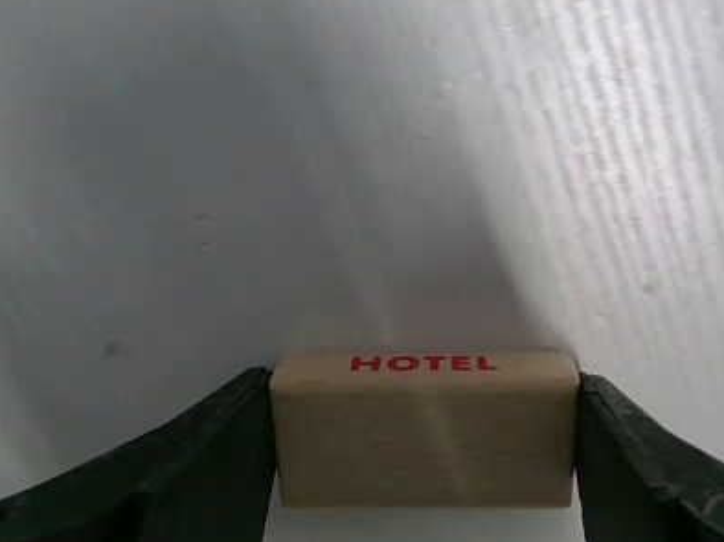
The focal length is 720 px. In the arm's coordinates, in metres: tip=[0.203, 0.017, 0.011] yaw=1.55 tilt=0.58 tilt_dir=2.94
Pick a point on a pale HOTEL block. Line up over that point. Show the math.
Pale HOTEL block: pixel (427, 445)
Spot straight below the gripper: (426, 389)
Error right in the image ≈ -0.001 m
Error up in the image ≈ -0.006 m
Image right, in the arm's axes = (cos(yaw), sin(yaw)) = (cos(1.55), sin(1.55)) = (0.021, 1.000)
Image up, in the arm's axes = (-sin(yaw), cos(yaw)) = (-1.000, 0.021)
Move = error right × image right + error up × image up = -0.001 × (0.021, 1.000) + (-0.006) × (-1.000, 0.021) = (0.006, -0.001) m
New position = tip + move = (0.203, 0.017) + (0.006, -0.001) = (0.209, 0.016) m
Distance to move = √(0.006² + (-0.001)²) = 0.006 m
Lined up to begin with (within 0.02 m)? 0.006 < 0.02, so yes
